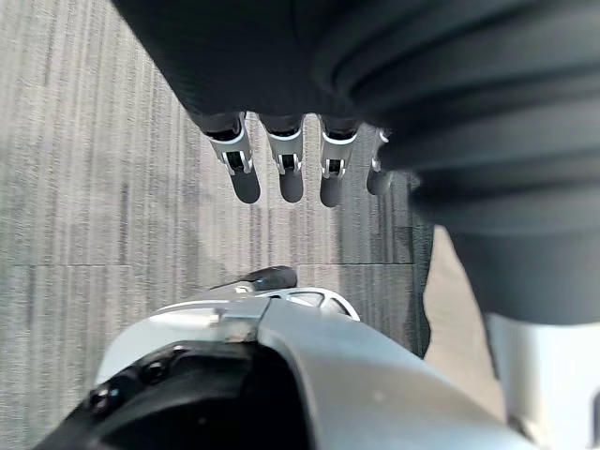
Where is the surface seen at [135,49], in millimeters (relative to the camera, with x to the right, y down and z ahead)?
(-330, -353, 541)

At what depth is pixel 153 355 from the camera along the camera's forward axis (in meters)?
0.103

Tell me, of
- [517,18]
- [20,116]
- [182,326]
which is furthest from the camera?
[20,116]

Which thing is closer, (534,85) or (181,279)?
(534,85)

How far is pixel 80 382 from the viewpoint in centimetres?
48.5

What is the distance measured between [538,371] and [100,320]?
614 mm

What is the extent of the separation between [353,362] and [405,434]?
2.1 centimetres

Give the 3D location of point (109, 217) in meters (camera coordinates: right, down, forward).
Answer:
(-0.357, -0.031, 0.509)

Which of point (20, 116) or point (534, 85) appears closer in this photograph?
point (534, 85)

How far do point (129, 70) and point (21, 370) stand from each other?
0.561 m

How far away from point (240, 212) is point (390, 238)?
32.9cm

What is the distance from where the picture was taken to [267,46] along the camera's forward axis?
2.44 inches

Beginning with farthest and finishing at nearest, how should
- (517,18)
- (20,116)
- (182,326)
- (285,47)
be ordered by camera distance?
(20,116) → (182,326) → (285,47) → (517,18)

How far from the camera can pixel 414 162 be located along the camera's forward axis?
0.203 feet

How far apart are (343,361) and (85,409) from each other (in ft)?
0.272

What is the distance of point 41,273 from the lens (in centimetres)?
48.1

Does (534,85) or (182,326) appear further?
(182,326)

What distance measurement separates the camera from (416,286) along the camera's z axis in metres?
0.637

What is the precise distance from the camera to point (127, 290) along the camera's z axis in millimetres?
511

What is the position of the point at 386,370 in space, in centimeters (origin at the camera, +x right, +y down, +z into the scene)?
(2.2, 3.8, 7.8)

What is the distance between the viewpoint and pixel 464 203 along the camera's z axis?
58 millimetres

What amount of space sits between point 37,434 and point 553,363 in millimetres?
715

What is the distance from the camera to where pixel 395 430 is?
65 millimetres
